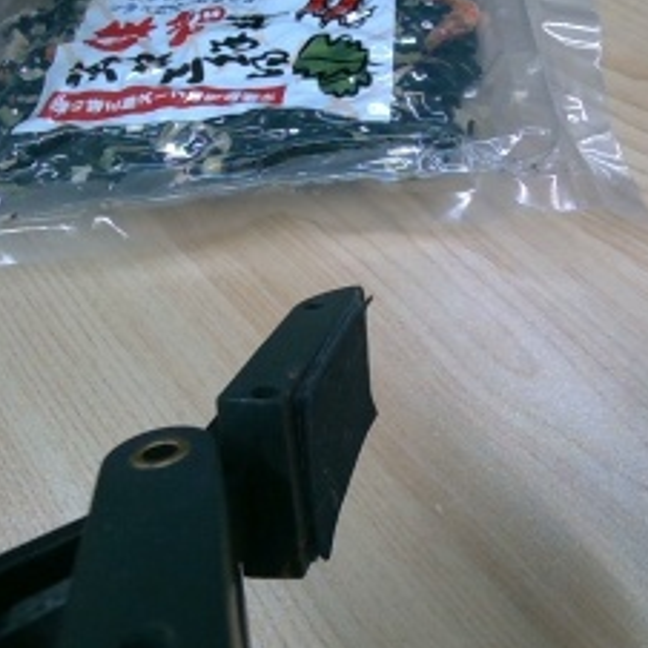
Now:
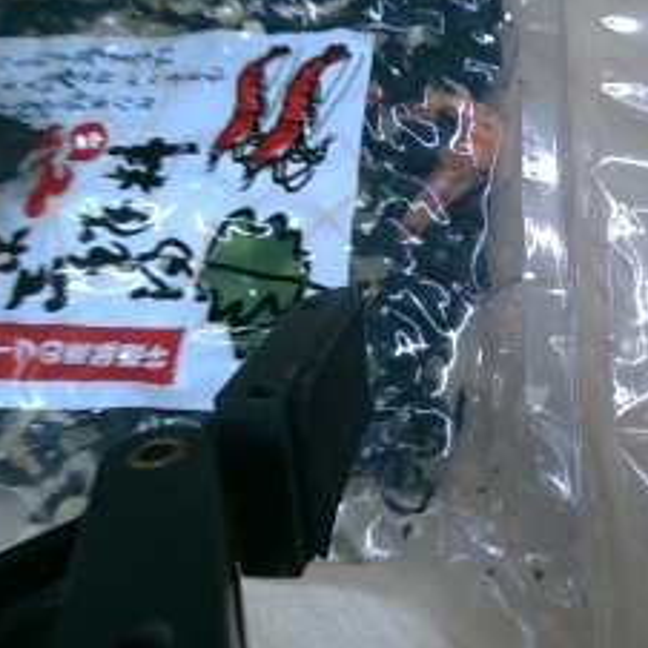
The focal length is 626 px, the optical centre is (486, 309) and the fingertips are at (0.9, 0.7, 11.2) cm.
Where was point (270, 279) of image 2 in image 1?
[343, 62]
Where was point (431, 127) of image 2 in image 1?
[438, 5]
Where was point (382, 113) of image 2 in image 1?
out of view
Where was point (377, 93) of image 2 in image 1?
out of view
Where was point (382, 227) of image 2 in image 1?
[412, 42]
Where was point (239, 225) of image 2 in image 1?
[319, 40]
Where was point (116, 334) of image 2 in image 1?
[238, 90]
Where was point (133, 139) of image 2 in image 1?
[242, 13]
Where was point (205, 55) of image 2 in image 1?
out of view
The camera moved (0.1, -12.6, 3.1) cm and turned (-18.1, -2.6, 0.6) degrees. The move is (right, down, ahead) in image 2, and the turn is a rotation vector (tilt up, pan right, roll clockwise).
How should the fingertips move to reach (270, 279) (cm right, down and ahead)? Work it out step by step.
Same point in image 1: (343, 62)
Lens distortion: small
Without the rotation = (343, 62) rotated by (18.1, 2.6, -0.6) degrees = (342, -203)
Disparity in y = -203 - 279 = -482 px
Pixels from centre = -203 - 309 = -512 px
Depth = (focal length * move down - pixels from centre * move ahead) / disparity = (626 * (-12.6) - (-512) * 3.1) / (-482) = (-7887.6 - (-1587.2)) / (-482) = -6300.4 / (-482) = 13.1 cm
Right of the camera = (x - centre x) * depth / focal length = (270 - 486) * 13.1 / 626 = -4.5 cm
Down from the camera = (y - centre y) * depth / focal length = (279 - 309) * 13.1 / 626 = -0.6 cm
Offset = (right, down, depth) - fingertips = (-4.5, -0.6, 13.1) - (0.9, 0.7, 11.2) = (-5.4, -1.3, 1.9) cm
Between the fingers? no
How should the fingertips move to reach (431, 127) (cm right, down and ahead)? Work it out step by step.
Same point in image 1: (438, 5)
Lens distortion: small
Without the rotation = (438, 5) rotated by (18.1, 2.6, -0.6) degrees = (453, -293)
Disparity in y = -293 - 127 = -420 px
Pixels from centre = -293 - 309 = -602 px
Depth = (focal length * move down - pixels from centre * move ahead) / disparity = (626 * (-12.6) - (-602) * 3.1) / (-420) = (-7887.6 - (-1866.2)) / (-420) = -6021.4 / (-420) = 14.3 cm
Right of the camera = (x - centre x) * depth / focal length = (431 - 486) * 14.3 / 626 = -1.3 cm
Down from the camera = (y - centre y) * depth / focal length = (127 - 309) * 14.3 / 626 = -4.2 cm
Offset = (right, down, depth) - fingertips = (-1.3, -4.2, 14.3) - (0.9, 0.7, 11.2) = (-2.2, -4.9, 3.1) cm
Between the fingers? no
